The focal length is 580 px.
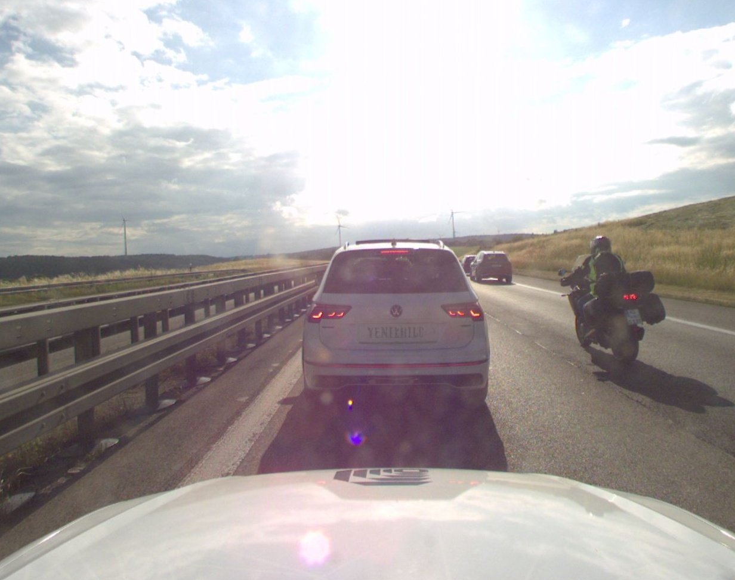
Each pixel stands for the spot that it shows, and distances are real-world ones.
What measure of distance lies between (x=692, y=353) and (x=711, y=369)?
3.65ft

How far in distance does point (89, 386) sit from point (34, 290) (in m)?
25.7

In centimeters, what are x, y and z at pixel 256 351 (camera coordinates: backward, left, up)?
(-962, 184, -98)

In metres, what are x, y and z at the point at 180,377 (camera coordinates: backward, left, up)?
(-8.33, 2.66, -1.20)

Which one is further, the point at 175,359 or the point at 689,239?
the point at 689,239

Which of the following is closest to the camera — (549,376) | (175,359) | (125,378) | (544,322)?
(125,378)

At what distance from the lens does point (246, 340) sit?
11.2 m

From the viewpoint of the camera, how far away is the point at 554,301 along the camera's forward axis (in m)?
17.7

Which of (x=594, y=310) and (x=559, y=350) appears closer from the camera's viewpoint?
(x=594, y=310)

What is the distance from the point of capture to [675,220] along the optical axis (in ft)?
230

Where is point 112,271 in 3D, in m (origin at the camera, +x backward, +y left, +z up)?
(-35.99, 15.84, 1.19)

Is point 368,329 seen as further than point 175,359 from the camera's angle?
No

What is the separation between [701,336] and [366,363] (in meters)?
7.63

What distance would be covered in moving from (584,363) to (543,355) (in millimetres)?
845

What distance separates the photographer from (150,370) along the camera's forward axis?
5359 millimetres

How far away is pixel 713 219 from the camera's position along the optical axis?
58.8m

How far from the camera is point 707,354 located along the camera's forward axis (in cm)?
830

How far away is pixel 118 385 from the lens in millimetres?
4686

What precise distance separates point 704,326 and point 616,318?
217 inches

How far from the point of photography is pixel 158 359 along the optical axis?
5650 mm

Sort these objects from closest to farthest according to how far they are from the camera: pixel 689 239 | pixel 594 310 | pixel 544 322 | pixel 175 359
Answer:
pixel 175 359
pixel 594 310
pixel 544 322
pixel 689 239

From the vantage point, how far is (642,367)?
7.17 m

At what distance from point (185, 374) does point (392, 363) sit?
4327mm
